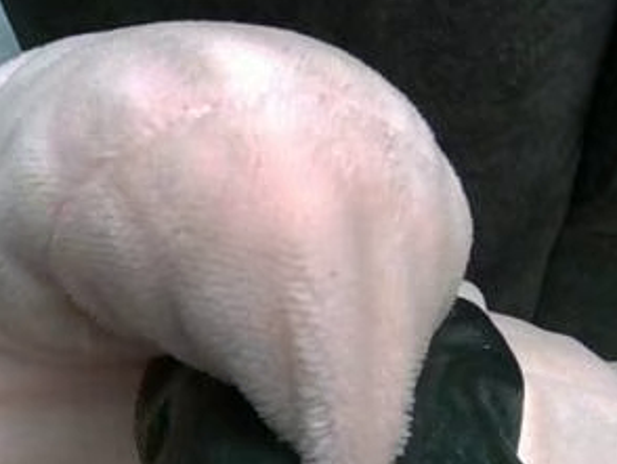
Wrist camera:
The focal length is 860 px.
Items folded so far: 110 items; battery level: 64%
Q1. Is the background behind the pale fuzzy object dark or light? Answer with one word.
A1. Dark

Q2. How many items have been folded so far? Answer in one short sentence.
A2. So far, 110 items have been folded.

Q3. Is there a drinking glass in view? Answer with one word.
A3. No

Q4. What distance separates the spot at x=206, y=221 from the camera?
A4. 6.3 cm

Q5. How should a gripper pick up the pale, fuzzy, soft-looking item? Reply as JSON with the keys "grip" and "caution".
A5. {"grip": "pinch a fold of the material gently", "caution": "lift slowly so it does not snag or slip"}

